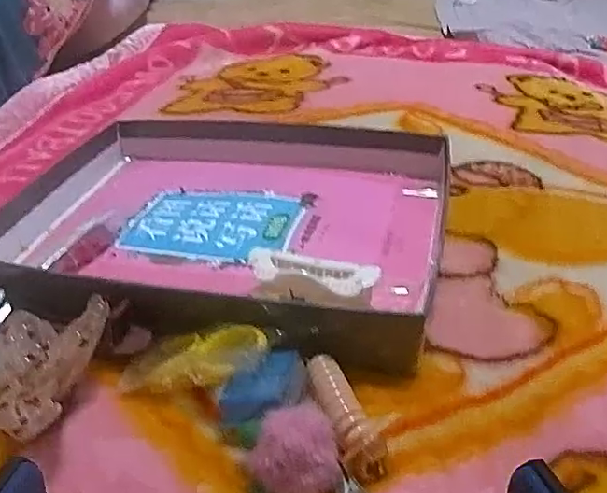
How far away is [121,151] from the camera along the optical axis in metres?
0.523

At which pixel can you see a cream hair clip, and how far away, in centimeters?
(314, 273), 31.7 centimeters

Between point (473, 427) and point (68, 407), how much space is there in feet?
0.660

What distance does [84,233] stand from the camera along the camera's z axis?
0.371 meters

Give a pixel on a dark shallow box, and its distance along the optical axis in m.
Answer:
(187,308), 0.292 m

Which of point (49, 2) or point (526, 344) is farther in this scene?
point (49, 2)

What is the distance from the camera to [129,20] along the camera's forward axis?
98.1cm

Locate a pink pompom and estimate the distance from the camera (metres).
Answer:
(296, 452), 0.211 metres

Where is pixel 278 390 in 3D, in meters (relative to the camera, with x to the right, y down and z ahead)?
(-0.011, 0.063, 0.244)

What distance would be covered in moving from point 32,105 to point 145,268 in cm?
39.9

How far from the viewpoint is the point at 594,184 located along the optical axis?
45.6cm

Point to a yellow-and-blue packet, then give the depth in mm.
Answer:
(230, 366), 255 mm

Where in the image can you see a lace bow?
(21, 369)

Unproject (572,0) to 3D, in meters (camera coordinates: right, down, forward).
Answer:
(0.699, -0.653, 1.277)

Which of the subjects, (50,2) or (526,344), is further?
(50,2)

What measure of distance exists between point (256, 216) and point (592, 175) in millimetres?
305

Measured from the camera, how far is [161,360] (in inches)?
10.93

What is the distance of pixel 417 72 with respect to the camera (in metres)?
0.699

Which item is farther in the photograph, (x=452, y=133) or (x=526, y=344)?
(x=452, y=133)

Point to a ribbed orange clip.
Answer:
(346, 412)

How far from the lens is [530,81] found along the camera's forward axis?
0.680 m

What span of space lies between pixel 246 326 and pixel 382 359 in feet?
0.232

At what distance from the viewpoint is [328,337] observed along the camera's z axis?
0.282 metres
